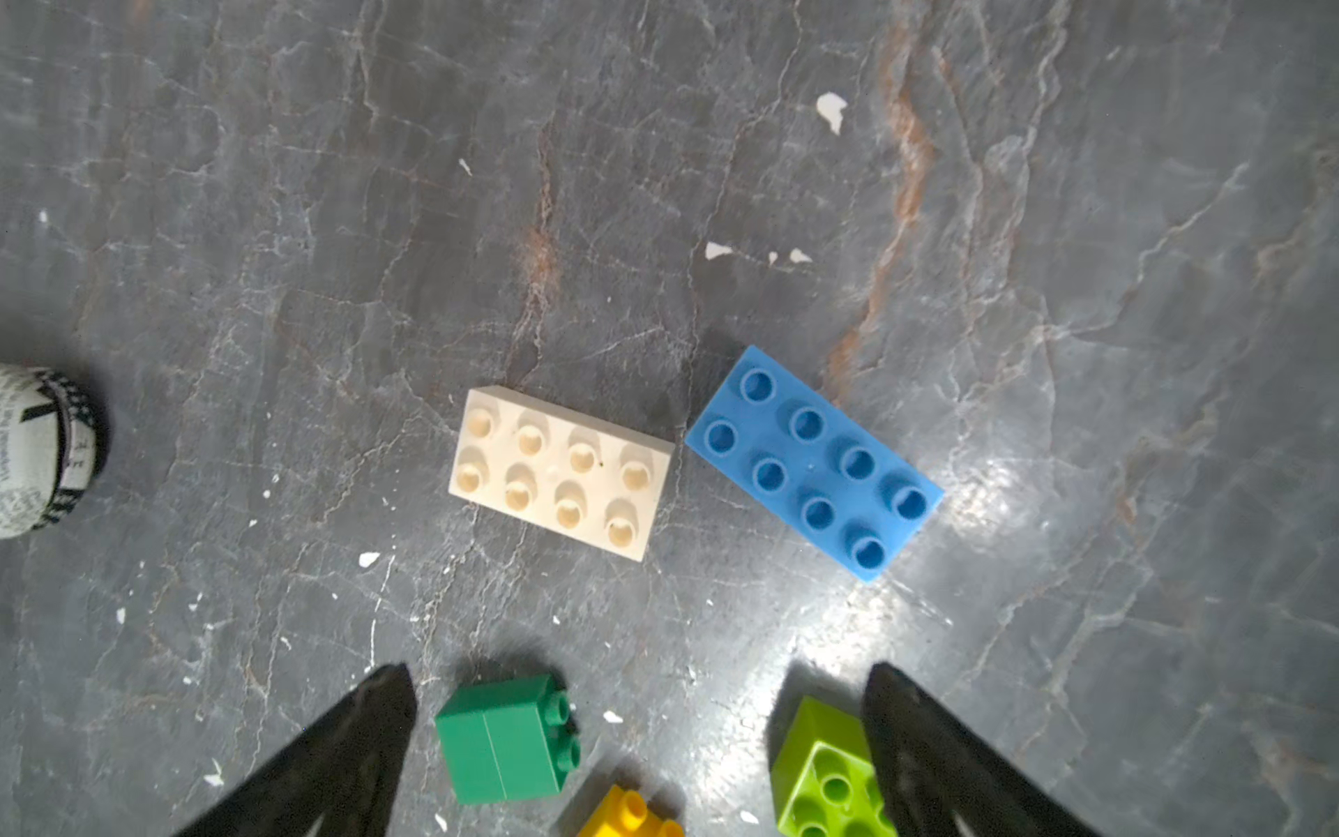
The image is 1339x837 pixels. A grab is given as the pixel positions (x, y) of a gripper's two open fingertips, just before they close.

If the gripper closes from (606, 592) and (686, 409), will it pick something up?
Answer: No

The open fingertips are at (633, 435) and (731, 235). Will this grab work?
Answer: No

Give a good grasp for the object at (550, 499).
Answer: [[550, 545], [590, 377]]

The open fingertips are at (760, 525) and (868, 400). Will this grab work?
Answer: Yes

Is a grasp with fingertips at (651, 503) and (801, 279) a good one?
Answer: No

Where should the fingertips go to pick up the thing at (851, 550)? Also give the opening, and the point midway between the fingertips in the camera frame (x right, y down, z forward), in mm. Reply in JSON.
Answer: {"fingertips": [[746, 529], [860, 377]], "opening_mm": 54, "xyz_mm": [47, 10, 140]}

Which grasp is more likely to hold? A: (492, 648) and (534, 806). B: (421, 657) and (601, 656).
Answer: A

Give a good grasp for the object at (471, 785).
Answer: [[496, 652], [538, 801]]

